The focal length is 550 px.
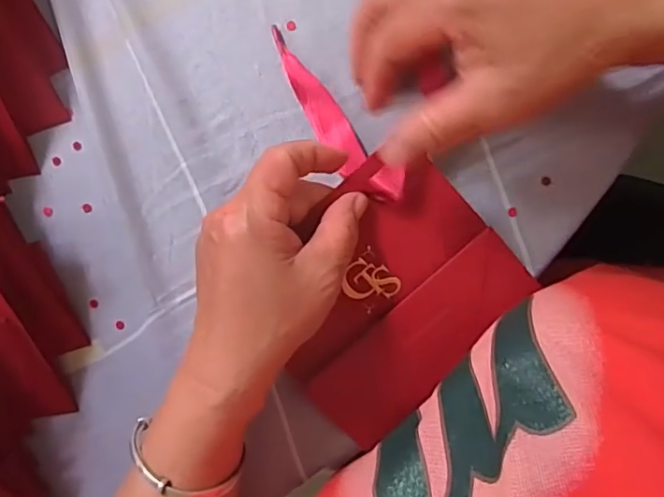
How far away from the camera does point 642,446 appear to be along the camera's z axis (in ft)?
0.644

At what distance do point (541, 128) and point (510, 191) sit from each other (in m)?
0.039

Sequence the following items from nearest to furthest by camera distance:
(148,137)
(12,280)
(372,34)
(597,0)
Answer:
(597,0) < (372,34) < (12,280) < (148,137)

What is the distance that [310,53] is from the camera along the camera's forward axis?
1.040 ft

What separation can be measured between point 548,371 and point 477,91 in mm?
125

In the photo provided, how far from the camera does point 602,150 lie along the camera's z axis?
306mm

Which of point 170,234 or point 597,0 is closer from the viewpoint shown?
point 597,0

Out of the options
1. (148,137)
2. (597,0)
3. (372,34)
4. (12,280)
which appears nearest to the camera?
(597,0)

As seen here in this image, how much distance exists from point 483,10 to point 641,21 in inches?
2.33

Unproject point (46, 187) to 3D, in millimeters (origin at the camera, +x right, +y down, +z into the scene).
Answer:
(-173, -37, 331)

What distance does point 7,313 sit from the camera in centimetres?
29.4

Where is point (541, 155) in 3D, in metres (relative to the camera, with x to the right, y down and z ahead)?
(0.118, -0.053, 0.308)

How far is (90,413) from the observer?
0.338m

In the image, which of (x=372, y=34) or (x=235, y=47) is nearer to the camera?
(x=372, y=34)

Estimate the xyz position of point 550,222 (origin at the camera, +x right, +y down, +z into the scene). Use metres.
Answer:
(0.124, -0.015, 0.310)

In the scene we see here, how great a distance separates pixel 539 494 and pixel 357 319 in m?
0.128

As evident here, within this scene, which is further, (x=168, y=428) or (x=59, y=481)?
(x=59, y=481)

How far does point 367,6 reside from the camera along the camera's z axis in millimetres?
261

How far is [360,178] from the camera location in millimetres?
287

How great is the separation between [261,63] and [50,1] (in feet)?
0.421

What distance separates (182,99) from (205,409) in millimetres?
177

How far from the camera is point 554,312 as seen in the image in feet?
0.839

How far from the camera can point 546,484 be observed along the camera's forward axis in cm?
21.2
